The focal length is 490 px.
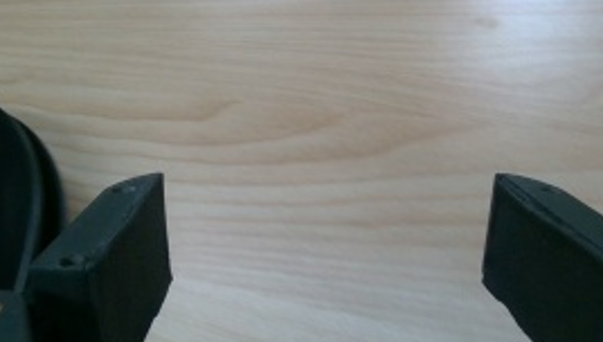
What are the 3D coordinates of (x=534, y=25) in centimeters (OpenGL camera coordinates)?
(10.2, 6.4, -21.8)

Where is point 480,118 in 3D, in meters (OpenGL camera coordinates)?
(0.070, 0.021, -0.193)

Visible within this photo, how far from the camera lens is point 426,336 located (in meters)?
0.149

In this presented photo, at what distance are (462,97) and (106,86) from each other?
17.3 cm

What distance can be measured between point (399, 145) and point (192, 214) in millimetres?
85

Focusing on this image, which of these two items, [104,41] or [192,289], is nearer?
[192,289]

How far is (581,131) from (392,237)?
0.265 feet

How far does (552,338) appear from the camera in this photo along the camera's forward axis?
3.19 inches

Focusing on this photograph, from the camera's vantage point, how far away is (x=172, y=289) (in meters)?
0.173

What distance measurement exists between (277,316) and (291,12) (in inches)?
6.40

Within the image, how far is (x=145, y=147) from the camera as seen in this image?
8.57 inches

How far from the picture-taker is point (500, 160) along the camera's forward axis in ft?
0.591

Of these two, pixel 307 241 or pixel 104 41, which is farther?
pixel 104 41

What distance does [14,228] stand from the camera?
6.97 inches

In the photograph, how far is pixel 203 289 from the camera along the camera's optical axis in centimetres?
17.1

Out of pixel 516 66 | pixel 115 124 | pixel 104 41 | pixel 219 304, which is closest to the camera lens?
pixel 219 304

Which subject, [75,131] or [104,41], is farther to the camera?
[104,41]

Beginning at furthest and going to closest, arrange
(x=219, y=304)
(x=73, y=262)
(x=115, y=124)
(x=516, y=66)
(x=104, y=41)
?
(x=104, y=41), (x=115, y=124), (x=516, y=66), (x=219, y=304), (x=73, y=262)

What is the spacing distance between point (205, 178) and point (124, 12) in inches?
5.78

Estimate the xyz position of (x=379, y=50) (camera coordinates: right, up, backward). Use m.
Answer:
(0.035, 0.055, -0.226)

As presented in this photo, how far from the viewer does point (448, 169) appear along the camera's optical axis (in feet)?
0.596

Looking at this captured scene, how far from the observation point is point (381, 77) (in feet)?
0.708

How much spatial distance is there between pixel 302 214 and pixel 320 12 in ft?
0.397
